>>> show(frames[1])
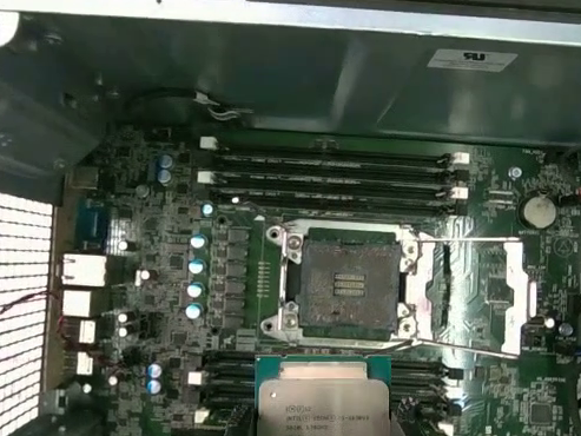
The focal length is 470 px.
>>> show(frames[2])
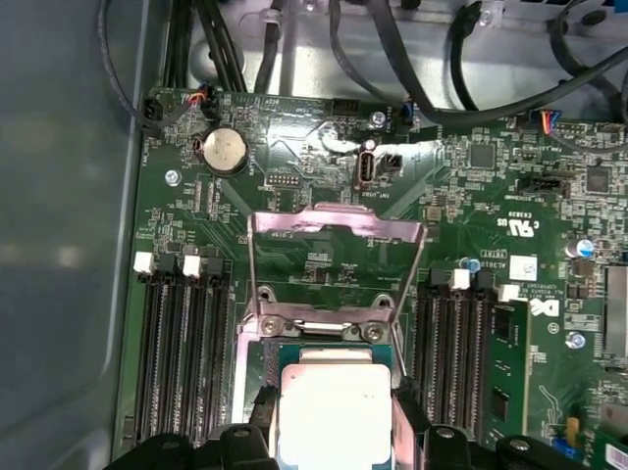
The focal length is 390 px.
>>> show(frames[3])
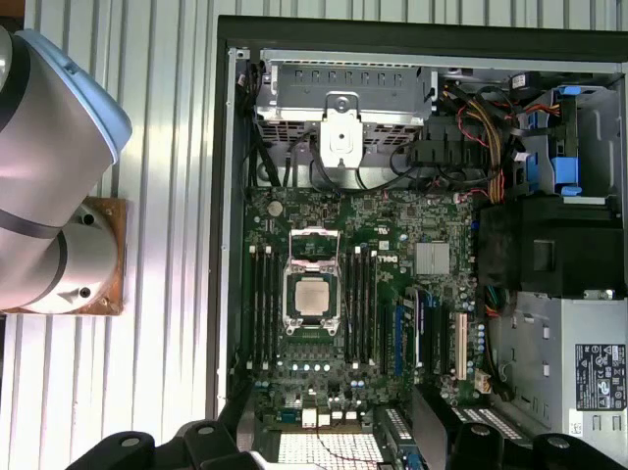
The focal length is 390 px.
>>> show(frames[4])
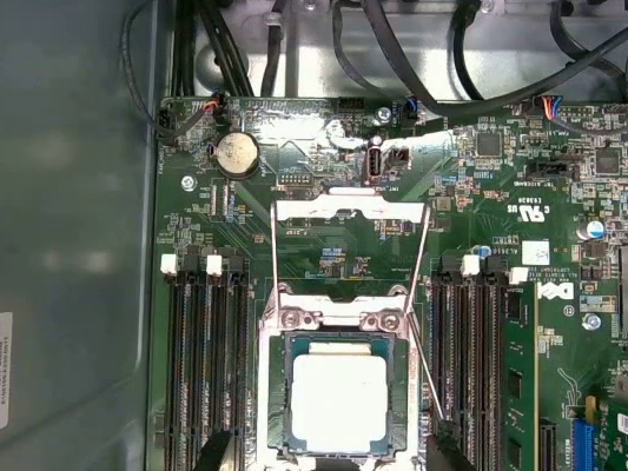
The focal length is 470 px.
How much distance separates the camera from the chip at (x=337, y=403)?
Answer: 21cm
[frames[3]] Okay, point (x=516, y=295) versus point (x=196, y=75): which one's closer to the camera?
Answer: Point (x=516, y=295)
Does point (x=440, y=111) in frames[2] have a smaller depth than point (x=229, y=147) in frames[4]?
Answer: Yes
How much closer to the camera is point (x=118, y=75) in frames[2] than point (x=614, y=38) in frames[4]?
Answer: 6cm
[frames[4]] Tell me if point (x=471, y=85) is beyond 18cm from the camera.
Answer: Yes
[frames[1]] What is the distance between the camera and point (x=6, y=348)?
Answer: 21cm
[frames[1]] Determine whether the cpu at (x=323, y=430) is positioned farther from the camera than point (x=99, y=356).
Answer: No
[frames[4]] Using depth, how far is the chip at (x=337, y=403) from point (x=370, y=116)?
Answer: 14cm
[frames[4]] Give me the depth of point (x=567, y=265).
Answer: 23cm
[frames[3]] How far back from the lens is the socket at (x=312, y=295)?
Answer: 51cm
